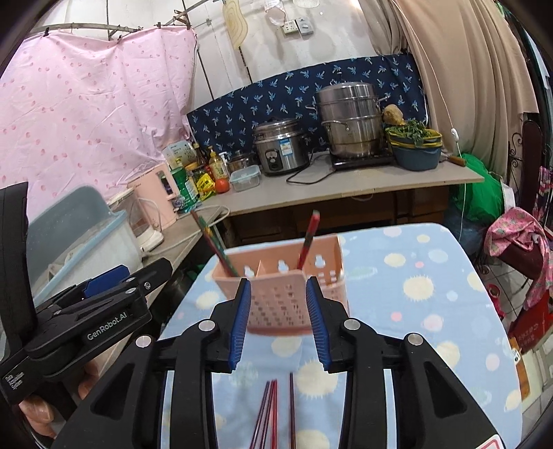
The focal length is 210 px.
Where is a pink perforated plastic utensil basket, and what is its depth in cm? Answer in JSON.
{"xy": [279, 307], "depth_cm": 30.2}
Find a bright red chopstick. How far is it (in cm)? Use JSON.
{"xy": [315, 217], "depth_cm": 21.8}
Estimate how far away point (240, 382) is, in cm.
27.7
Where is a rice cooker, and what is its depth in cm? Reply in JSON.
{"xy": [279, 141], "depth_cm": 91.6}
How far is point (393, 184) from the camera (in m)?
0.64
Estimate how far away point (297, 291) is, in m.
0.28
